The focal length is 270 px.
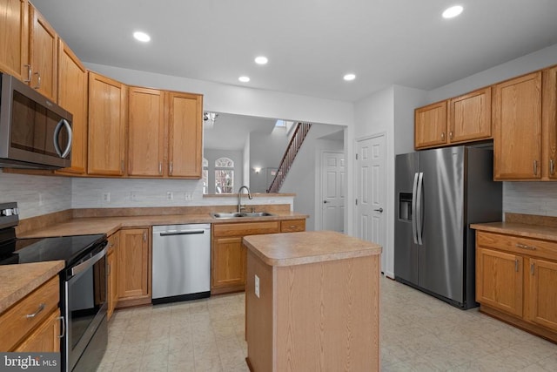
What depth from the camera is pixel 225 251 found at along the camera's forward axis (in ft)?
10.4

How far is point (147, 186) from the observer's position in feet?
11.1

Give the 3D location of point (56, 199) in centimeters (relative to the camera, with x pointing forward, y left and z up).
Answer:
(269, 223, -13)

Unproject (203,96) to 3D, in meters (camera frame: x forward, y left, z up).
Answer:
(3.41, 0.96, 1.14)

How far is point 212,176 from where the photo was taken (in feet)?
34.3

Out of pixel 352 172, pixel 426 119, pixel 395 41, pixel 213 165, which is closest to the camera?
pixel 395 41

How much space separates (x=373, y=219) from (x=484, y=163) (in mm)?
1589

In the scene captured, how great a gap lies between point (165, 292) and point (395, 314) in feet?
8.00

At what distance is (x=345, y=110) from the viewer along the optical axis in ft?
14.9

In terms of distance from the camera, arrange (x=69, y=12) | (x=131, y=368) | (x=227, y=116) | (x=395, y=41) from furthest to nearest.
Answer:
(x=227, y=116)
(x=395, y=41)
(x=69, y=12)
(x=131, y=368)

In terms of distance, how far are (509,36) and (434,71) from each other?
2.73 ft

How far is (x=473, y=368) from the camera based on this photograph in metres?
1.94

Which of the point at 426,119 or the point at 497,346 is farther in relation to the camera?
the point at 426,119

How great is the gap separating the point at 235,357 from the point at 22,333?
141cm

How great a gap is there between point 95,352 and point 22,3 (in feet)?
7.45

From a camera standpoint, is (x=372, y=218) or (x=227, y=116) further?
(x=227, y=116)

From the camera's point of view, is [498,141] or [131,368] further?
[498,141]

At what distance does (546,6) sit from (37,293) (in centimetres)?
384

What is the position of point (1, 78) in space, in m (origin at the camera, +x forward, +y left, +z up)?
(1.30, 1.34, 0.52)

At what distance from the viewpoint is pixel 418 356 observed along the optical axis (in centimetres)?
206

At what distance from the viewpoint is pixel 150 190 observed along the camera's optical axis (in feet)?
11.2

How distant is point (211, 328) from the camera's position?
96.7 inches

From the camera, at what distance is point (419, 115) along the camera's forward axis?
379 centimetres
